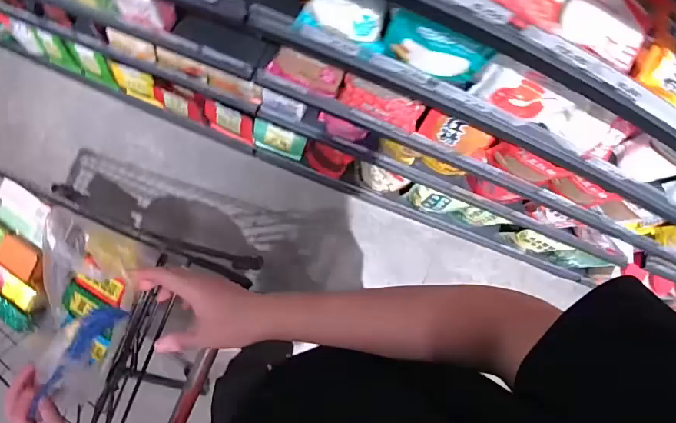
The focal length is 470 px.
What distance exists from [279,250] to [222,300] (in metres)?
0.987

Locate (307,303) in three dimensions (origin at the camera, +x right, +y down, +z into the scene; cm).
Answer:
(-3.0, 9.3, 47.0)

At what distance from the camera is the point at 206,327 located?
18.71 inches

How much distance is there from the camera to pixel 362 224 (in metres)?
1.566

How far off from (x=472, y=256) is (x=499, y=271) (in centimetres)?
15.3

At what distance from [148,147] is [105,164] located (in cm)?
18.7

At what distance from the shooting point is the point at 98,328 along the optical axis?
1.361 feet

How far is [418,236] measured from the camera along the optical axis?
153.1cm

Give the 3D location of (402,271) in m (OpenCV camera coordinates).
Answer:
(0.209, 0.199, 1.538)

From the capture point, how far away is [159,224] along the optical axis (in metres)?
1.463

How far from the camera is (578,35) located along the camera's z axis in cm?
46.4

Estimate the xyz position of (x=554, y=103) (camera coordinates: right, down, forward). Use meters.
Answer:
(0.345, -0.165, 0.682)

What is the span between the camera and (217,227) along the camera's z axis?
1.513 m

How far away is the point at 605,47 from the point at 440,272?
1.148 meters

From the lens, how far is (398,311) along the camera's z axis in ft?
1.466

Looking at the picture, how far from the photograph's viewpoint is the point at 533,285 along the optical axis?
1.706 m

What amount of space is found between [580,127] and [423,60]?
28.3cm
